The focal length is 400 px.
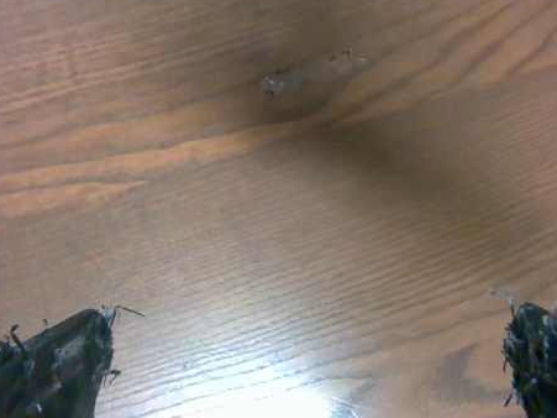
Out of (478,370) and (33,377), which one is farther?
(478,370)

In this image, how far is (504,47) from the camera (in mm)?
305

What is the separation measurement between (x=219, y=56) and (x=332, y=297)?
196 mm

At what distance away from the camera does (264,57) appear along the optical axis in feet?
0.989

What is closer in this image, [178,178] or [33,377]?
[33,377]

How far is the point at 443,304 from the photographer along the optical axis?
28.5 centimetres

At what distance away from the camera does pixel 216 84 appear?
0.299 metres

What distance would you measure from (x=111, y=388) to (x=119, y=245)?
3.79 inches

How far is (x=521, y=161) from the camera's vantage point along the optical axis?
0.296 metres

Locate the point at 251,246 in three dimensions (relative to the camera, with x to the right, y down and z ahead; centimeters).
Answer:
(-1.9, 2.7, 28.7)

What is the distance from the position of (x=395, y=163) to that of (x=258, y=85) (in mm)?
118

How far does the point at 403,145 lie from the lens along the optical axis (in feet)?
0.972

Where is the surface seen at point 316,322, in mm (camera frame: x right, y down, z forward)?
(27, 80, 283)

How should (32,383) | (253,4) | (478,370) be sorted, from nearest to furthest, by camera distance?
(32,383), (478,370), (253,4)

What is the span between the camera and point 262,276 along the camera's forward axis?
0.285 metres

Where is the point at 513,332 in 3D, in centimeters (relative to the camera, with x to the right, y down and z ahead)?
(5.3, 2.8, 8.8)

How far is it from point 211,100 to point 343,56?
106 millimetres

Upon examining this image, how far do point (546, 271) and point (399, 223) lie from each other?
117 mm

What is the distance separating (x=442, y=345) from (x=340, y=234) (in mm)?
109

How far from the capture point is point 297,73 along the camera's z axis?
0.986 feet

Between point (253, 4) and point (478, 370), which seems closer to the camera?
point (478, 370)

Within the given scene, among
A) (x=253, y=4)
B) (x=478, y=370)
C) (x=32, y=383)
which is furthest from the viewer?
(x=253, y=4)

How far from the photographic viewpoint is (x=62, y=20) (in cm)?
30.1
